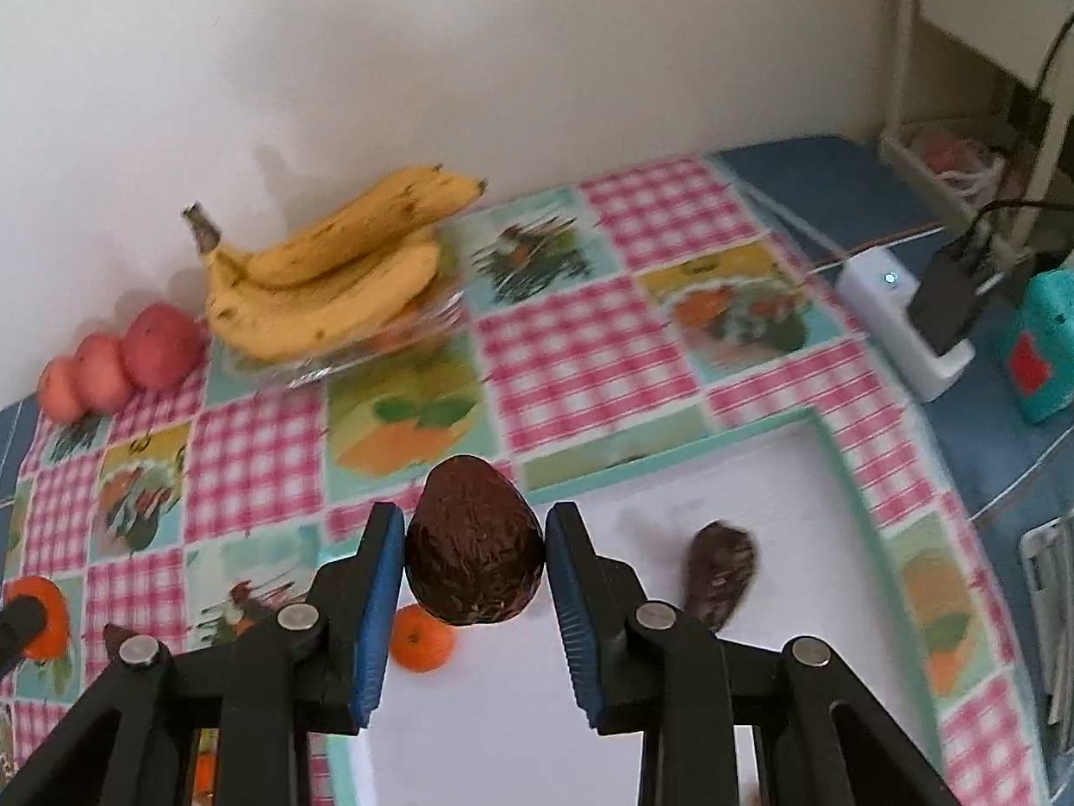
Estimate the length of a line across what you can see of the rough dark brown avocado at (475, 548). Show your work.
True size ~ 3.8 cm
Edge pixels: (448, 623), (502, 476)
Size in the image = sqrt((502 - 448)**2 + (623 - 476)**2) = 157 px
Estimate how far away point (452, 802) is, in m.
0.206
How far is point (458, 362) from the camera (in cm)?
36.5
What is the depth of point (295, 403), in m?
0.384
